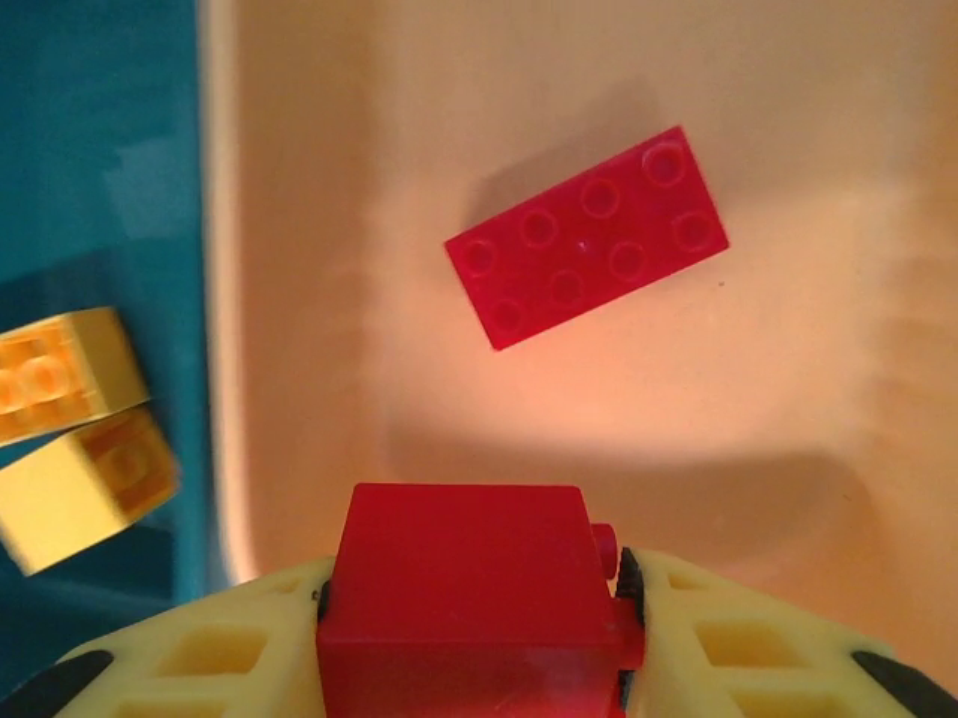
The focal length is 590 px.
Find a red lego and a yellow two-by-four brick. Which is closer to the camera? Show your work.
Red lego: pixel (633, 220), depth ≈ 14.0 cm
Yellow two-by-four brick: pixel (75, 492), depth ≈ 16.7 cm
Comparison: 14.0 < 16.7
Closer: red lego
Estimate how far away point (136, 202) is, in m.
0.18
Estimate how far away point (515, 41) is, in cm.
15.3
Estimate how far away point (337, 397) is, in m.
0.17
